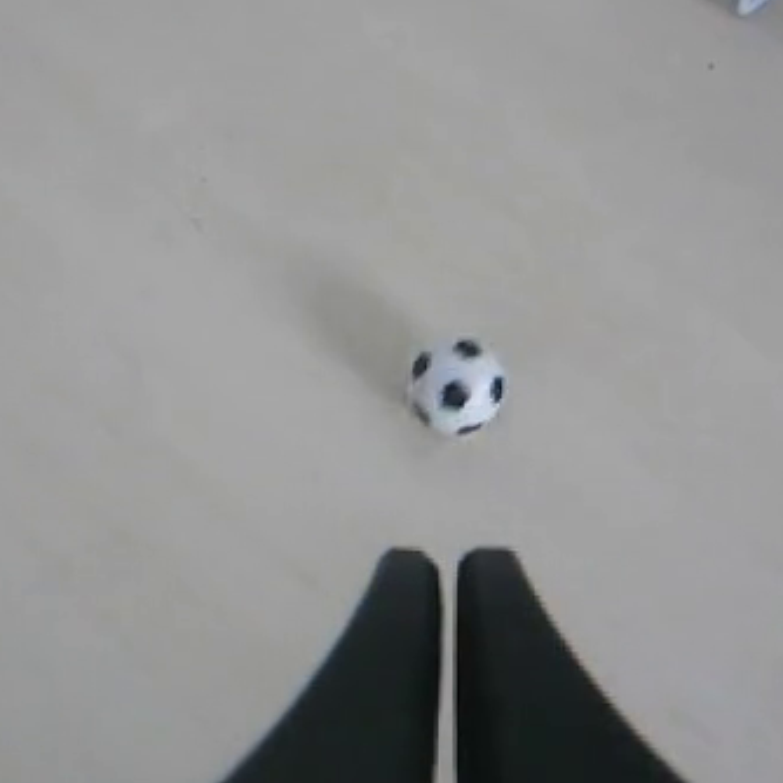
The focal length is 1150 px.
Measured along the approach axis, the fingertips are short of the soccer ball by 29.4 centimeters.
